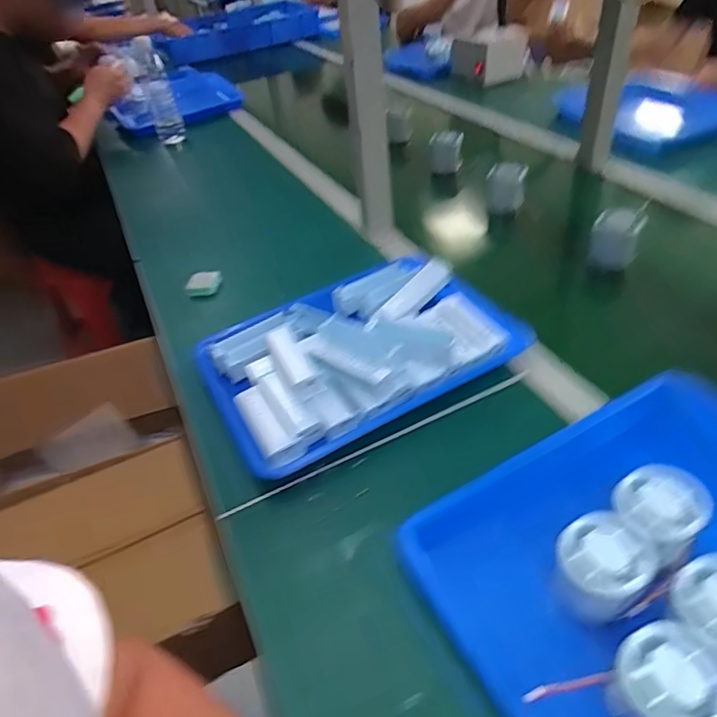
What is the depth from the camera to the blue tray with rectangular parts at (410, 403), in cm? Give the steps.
Opposite edges: (242, 462), (523, 322)
True span across the view ≈ 36.9 cm
Span in pixels = √((523 - 242)² + (462 - 322)²) = 314 px
Focal length ≈ 540 px
Depth = focal length × true span / span in pixels = 540 × 36.9 / 314 = 63.5 cm
